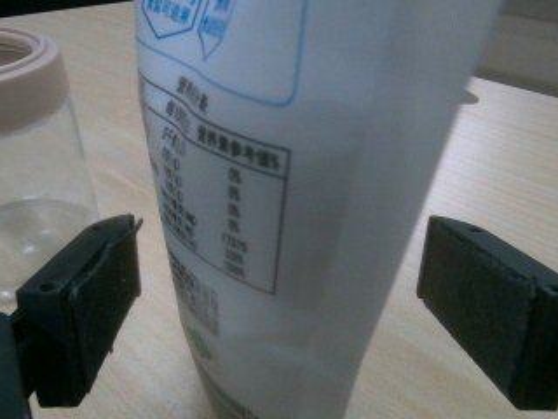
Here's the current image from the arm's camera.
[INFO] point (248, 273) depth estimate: 6 centimetres.
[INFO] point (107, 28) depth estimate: 47 centimetres.
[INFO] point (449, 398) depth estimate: 15 centimetres.
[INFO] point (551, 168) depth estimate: 30 centimetres.
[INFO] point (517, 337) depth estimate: 7 centimetres.
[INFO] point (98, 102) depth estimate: 31 centimetres.
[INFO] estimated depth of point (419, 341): 16 centimetres.
